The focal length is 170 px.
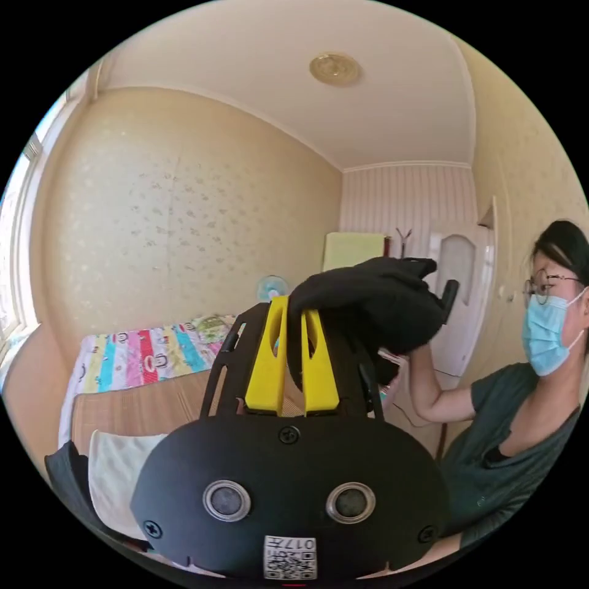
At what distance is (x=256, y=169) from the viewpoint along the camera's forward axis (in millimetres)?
2180

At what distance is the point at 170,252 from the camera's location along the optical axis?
1813 millimetres

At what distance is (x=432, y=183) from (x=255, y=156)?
3.25m

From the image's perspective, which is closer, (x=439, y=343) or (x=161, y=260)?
(x=161, y=260)

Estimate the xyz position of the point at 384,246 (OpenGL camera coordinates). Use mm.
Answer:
(1645, 1012, -2892)

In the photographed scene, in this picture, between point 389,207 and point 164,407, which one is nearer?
point 164,407

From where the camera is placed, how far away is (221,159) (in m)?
1.80

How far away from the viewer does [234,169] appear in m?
1.98

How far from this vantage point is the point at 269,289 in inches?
100.12

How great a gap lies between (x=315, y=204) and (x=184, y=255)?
2585 millimetres

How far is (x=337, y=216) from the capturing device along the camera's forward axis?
3669 millimetres

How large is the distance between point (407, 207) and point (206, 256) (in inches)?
145.46

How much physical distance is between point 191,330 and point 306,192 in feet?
9.96

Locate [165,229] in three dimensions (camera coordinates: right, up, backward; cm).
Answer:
(-163.3, 89.8, -167.8)

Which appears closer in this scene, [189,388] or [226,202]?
[189,388]

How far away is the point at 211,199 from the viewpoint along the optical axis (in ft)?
6.38

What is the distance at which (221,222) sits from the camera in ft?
7.10
